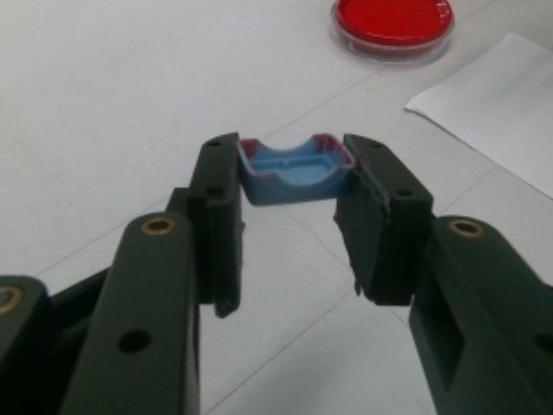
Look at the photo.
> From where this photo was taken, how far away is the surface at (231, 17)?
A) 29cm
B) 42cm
A)
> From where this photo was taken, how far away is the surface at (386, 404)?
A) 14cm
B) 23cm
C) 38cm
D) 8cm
A)
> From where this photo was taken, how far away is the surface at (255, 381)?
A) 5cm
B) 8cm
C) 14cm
C)
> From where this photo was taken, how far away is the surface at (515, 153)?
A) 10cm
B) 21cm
B)
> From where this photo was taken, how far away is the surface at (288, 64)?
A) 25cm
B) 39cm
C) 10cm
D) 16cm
A)
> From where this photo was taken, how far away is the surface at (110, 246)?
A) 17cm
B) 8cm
A)
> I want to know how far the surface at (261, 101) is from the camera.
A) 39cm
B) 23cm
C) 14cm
B)
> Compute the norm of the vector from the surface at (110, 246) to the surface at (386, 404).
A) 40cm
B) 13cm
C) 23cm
B)
